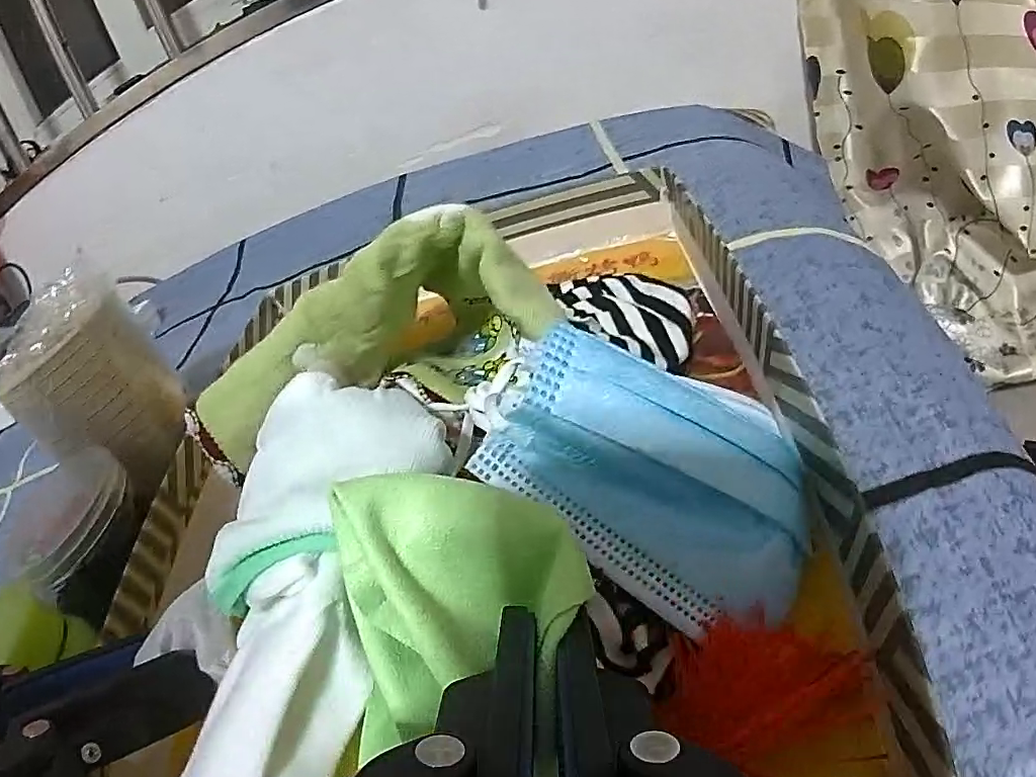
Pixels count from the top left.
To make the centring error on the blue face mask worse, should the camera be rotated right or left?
left
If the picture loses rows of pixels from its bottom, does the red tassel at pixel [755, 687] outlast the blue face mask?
no
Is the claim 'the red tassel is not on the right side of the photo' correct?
no
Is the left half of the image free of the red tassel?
yes
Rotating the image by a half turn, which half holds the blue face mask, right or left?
left
